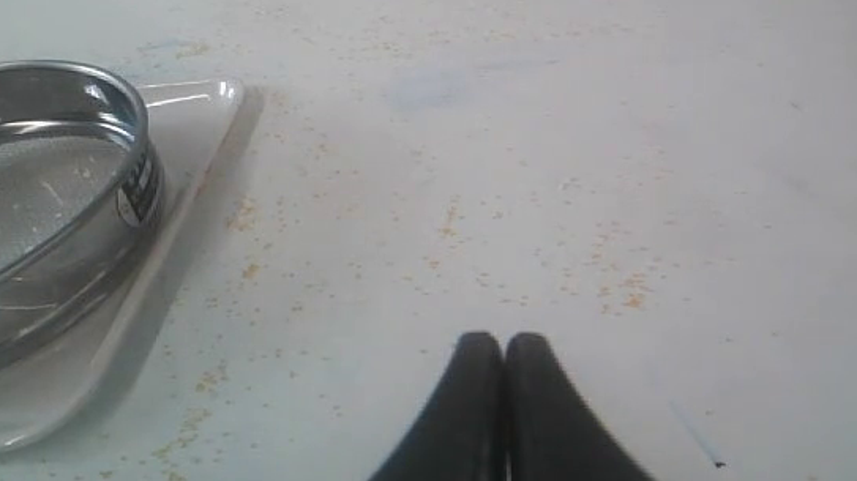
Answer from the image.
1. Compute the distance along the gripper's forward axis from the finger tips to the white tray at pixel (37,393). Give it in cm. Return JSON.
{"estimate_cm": 17.6}
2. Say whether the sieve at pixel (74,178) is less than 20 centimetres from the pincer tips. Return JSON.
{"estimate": false}
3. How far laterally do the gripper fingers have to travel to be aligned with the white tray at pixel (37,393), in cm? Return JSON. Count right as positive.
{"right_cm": -18.6}
